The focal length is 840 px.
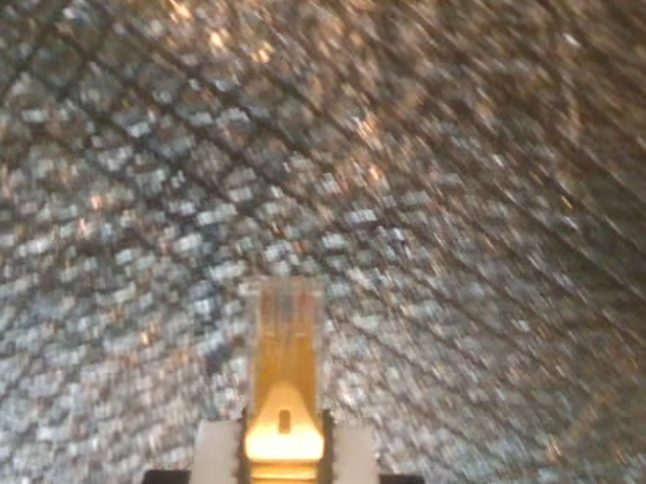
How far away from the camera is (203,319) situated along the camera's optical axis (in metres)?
0.19

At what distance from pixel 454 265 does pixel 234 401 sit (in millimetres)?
61

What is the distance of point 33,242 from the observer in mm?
177

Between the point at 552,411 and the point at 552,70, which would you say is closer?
the point at 552,70

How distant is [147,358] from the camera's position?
193 mm

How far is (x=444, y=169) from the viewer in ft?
0.62

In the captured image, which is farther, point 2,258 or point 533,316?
point 533,316

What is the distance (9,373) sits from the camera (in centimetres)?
18.7

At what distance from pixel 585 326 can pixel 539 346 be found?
0.041 ft

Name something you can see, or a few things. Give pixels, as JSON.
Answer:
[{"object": "small clear plug", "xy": [286, 333]}]

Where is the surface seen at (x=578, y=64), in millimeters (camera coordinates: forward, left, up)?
(188, -56, 39)

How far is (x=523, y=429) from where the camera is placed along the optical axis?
0.730 feet

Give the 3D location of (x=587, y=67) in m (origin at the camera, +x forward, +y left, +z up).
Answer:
(0.189, -0.058, 0.038)

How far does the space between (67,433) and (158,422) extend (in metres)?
0.02

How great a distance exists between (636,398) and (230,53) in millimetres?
141

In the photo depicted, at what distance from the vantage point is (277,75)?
174 millimetres

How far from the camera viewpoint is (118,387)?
0.19 metres

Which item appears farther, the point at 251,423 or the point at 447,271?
the point at 447,271
